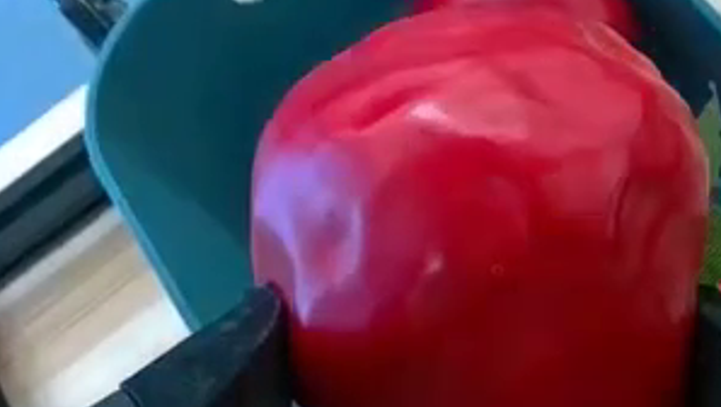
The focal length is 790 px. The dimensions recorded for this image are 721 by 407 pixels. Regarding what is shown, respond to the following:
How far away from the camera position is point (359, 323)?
84 millimetres

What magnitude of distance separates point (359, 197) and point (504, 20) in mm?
29

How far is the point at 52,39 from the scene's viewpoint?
4.115 feet

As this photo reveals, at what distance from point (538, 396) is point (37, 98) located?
4.202ft

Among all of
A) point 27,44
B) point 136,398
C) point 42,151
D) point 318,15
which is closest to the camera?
point 136,398

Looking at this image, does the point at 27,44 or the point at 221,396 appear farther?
the point at 27,44

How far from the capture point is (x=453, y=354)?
0.269 ft

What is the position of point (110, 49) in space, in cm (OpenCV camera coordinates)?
(-6.1, -3.7, 19.4)

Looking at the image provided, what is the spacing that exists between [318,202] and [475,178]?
19mm

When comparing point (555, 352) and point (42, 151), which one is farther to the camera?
point (42, 151)

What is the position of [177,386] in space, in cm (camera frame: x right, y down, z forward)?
(-1.7, 1.7, 7.6)

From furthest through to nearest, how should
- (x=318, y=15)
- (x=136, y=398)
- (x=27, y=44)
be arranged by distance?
(x=27, y=44)
(x=318, y=15)
(x=136, y=398)

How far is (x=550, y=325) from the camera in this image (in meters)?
0.08

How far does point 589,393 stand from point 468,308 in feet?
0.06

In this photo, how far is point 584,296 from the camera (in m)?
0.08

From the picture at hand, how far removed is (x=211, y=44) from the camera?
21.8 cm

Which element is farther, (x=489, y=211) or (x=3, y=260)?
(x=3, y=260)

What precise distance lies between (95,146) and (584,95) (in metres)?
0.14

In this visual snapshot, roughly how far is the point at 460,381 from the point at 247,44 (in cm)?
16.3

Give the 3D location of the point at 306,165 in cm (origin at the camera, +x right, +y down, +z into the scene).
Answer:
(-0.6, -0.4, 9.0)

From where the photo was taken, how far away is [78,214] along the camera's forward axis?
283 millimetres

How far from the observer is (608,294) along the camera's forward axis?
0.265 feet

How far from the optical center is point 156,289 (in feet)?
0.90
